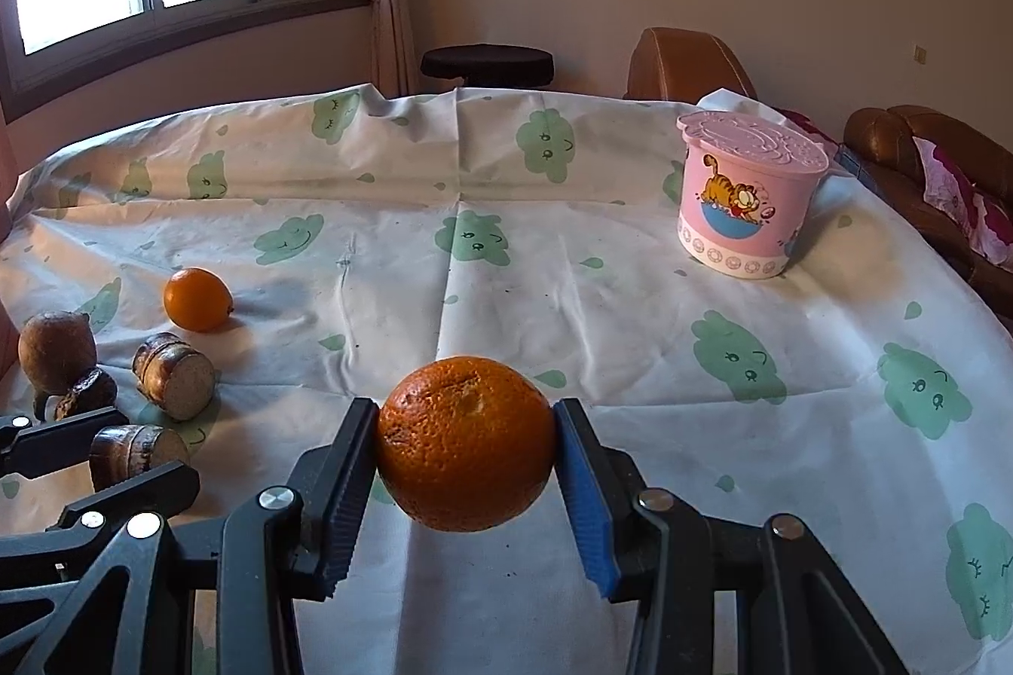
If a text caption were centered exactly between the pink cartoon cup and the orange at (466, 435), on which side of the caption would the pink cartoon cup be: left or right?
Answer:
right
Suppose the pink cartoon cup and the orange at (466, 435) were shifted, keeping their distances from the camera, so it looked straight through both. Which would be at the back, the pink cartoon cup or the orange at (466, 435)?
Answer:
the pink cartoon cup
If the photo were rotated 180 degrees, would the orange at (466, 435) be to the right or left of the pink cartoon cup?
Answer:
right
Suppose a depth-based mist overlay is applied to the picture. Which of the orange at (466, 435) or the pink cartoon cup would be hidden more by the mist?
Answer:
the pink cartoon cup
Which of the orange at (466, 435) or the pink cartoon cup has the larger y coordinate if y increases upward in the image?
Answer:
the pink cartoon cup
